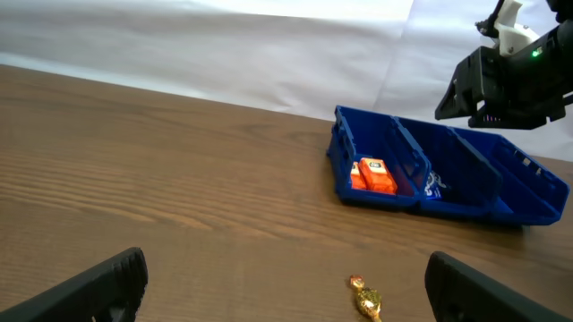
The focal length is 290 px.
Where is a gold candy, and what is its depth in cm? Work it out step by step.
Pixel: (369, 299)
Endpoints: (355, 301), (378, 295)
Apparent size = sqrt((378 - 355)^2 + (301 - 295)^2) = 24 px
Real size: about 2.3 cm
Depth = focal length * real size / apparent size = 290 * 2.3 / 24 = 27.8 cm
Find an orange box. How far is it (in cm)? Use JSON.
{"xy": [379, 179], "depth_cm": 40.1}
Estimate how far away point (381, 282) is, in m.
0.293
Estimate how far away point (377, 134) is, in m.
0.481
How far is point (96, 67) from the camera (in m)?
0.555
